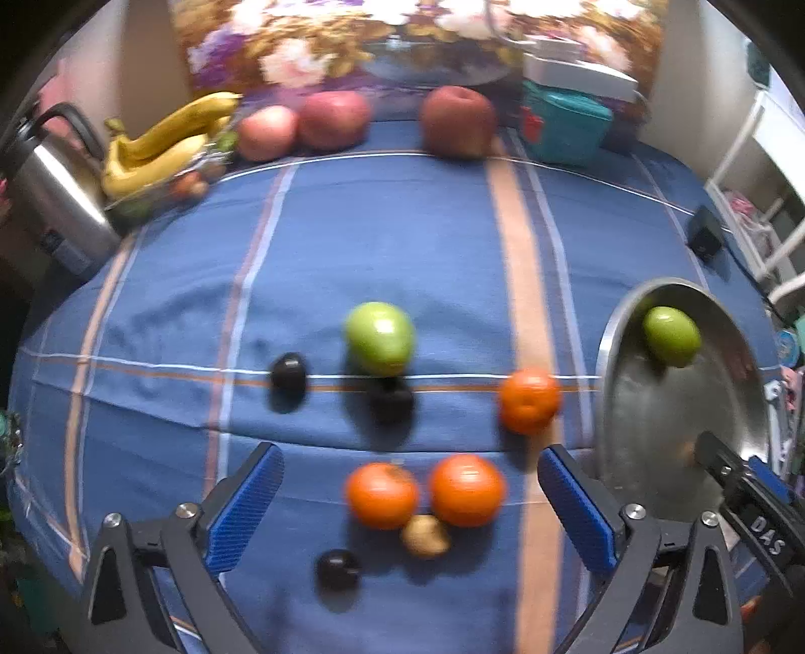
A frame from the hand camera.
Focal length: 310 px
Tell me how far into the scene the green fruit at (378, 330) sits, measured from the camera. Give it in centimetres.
I'd estimate 15.2 cm.
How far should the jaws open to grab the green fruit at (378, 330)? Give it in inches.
Approximately 1.4 in.
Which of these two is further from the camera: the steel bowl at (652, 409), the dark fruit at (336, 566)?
Looks like the steel bowl.
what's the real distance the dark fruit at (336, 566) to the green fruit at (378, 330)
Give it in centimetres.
It's about 12.7 cm.
